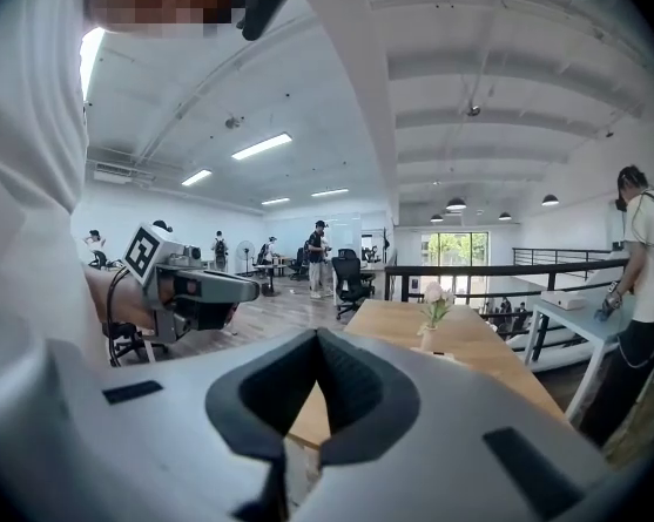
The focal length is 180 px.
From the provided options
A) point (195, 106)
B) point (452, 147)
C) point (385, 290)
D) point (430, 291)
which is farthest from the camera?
point (452, 147)

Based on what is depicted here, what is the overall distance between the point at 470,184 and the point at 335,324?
261.45 inches

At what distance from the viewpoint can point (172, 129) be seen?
2.09 meters

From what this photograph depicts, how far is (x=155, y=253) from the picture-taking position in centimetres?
15.1

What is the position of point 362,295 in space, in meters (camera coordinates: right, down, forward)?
(0.548, 0.533, 2.733)

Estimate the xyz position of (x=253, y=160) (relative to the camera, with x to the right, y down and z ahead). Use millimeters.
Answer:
(-1981, -2701, 4078)

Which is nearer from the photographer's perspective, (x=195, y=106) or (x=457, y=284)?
(x=195, y=106)

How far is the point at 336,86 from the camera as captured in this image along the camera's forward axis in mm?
2024

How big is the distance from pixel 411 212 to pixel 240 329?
6596 millimetres

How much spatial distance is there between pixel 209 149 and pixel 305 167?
265.0cm

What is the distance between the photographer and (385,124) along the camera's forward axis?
45.54 inches

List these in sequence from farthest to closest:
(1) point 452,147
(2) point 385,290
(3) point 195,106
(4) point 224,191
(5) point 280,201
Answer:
(5) point 280,201
(4) point 224,191
(1) point 452,147
(3) point 195,106
(2) point 385,290

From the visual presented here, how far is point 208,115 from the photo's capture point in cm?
223.5

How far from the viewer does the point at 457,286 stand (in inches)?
251.82

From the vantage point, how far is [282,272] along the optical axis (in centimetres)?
651.6

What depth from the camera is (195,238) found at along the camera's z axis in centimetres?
477.7

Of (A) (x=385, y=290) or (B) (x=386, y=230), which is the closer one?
(A) (x=385, y=290)

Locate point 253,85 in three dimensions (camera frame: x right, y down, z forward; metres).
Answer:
(-1.111, -2.686, 1.826)

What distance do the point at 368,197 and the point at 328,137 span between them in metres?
2.74

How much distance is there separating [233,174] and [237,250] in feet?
8.88

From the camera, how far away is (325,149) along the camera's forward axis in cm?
390.1

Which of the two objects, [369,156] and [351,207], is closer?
[369,156]

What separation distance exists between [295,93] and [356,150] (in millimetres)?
2235
